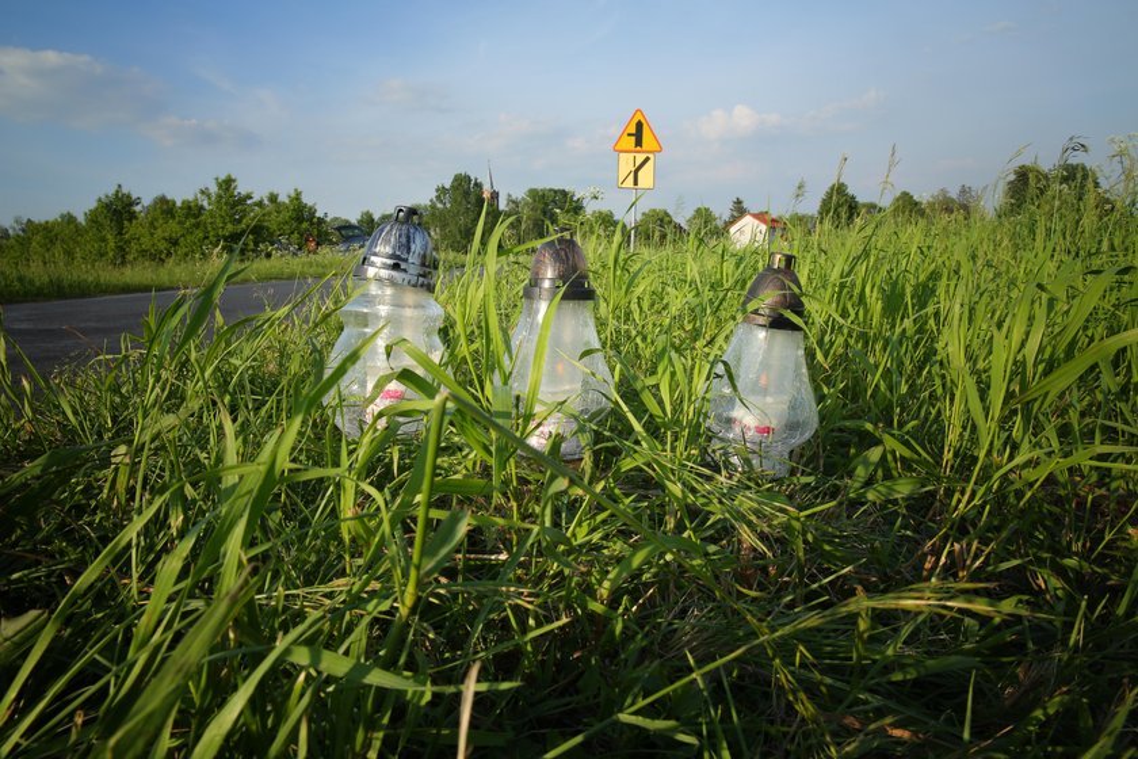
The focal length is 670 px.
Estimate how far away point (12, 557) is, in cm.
52.8
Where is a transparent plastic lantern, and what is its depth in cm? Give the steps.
Position in the image: (392, 317)
Opposite edges: (354, 437), (413, 209)
Span in pixels = √((413 - 354)² + (437 - 209)²) = 236 px
Real span ≈ 28.6 cm
Depth = focal length × real span / span in pixels = 670 × 28.6 / 236 = 81.2 cm
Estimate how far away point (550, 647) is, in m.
0.492
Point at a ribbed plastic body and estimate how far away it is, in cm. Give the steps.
Position in the image: (561, 369)
Opposite edges: (549, 301), (572, 458)
Span in pixels = √((572 - 549)² + (458 - 301)²) = 159 px
Real span ≈ 17.2 cm
Depth = focal length × real span / span in pixels = 670 × 17.2 / 159 = 72.5 cm
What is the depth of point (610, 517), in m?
0.598
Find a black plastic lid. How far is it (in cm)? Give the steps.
Position in the image: (400, 252)
Opposite edges: (352, 270), (434, 247)
Span in pixels = √((434 - 352)² + (270 - 247)²) = 85 px
Real span ≈ 10.1 cm
Depth = focal length × real span / span in pixels = 670 × 10.1 / 85 = 79.6 cm
